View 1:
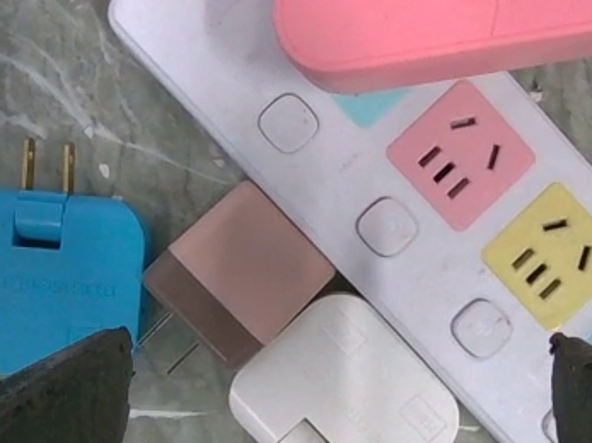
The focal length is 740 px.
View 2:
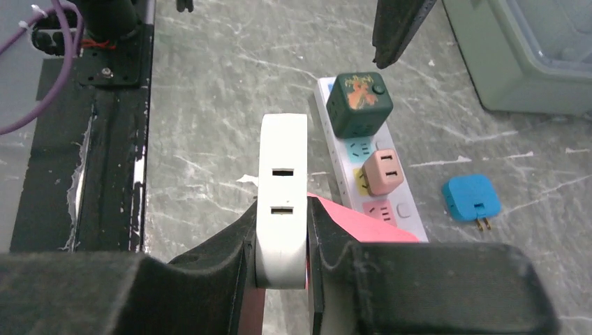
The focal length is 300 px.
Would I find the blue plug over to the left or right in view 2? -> Right
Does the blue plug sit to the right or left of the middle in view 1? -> Left
